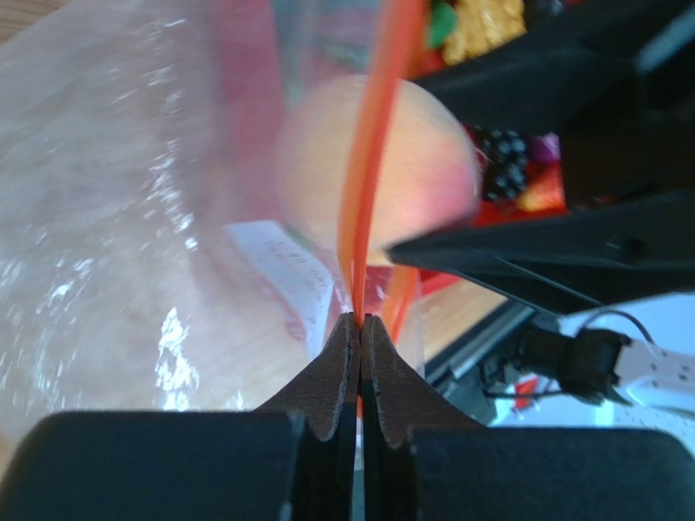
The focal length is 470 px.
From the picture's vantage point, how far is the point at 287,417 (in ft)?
0.109

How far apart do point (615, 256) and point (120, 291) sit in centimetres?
27.2

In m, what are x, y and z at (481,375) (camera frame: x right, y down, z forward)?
(0.169, 0.145, 0.583)

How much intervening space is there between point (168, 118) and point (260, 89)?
0.226 ft

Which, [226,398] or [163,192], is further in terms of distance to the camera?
[226,398]

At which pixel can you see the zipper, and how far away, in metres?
(372, 163), 0.151 metres

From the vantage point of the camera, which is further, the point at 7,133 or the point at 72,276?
the point at 72,276

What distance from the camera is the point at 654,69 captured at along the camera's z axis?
15.8 cm

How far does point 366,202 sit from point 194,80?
0.685 ft

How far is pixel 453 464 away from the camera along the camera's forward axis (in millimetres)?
30

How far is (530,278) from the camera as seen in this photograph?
0.178m

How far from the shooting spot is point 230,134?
325mm

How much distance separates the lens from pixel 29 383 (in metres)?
0.269

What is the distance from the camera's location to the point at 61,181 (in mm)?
264

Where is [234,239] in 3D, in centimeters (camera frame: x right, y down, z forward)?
(-8.0, -1.5, 33.9)

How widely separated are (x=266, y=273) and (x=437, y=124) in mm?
226

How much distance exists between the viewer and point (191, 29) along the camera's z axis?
298 millimetres

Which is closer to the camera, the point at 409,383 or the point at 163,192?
the point at 409,383
